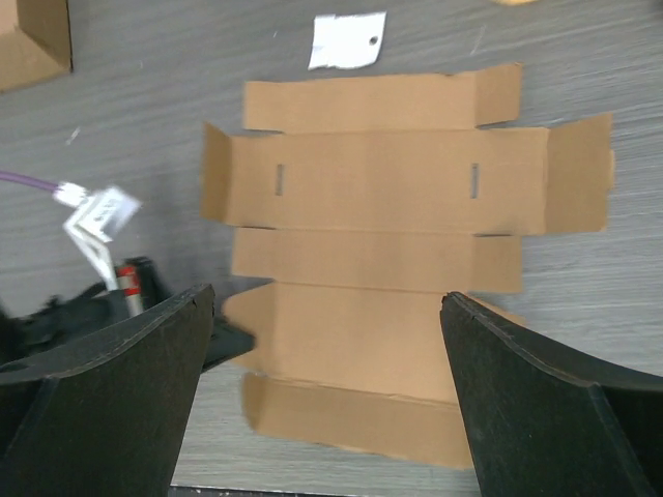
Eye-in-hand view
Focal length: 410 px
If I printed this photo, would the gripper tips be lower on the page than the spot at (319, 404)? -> No.
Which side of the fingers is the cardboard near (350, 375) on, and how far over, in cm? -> For the cardboard near (350, 375): 1.8 centimeters to the right.
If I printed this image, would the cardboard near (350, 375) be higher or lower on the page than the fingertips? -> The cardboard near (350, 375) is lower in the image.
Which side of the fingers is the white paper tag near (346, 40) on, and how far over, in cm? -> For the white paper tag near (346, 40): 1.4 centimeters to the right.
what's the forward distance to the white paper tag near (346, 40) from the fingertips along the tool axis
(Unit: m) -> Roughly 0.303 meters.
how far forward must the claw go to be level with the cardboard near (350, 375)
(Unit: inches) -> 2.4 inches in the pointing direction.
